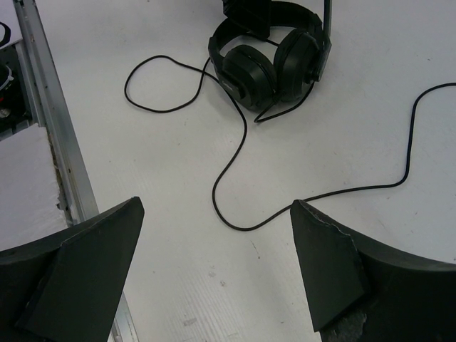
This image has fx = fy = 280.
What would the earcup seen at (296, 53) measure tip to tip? 8.9 centimetres
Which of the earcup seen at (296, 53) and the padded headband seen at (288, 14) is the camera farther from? the padded headband
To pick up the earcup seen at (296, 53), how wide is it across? 4.7 centimetres
